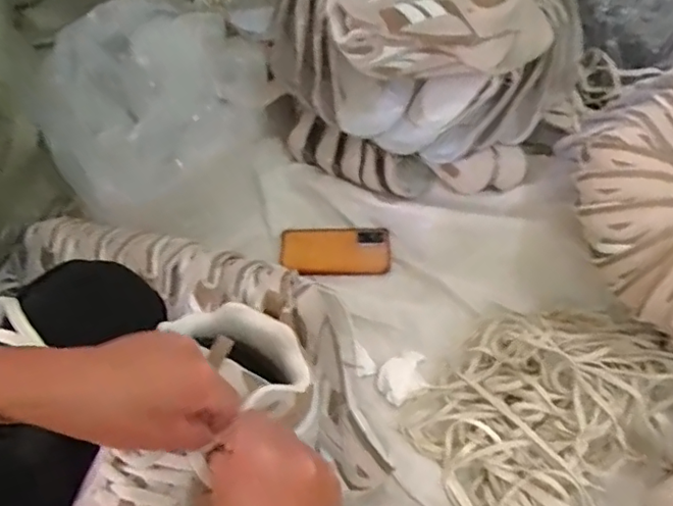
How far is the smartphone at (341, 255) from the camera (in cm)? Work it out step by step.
Opposite edges: (280, 252), (391, 252)
Real size across the view ≈ 17.1 cm
Size in the image = 391 − 280 = 111 px
Focal length ≈ 590 px
Distance = focal length × real size / size in the image = 590 × 17.1 / 111 = 90.9 cm
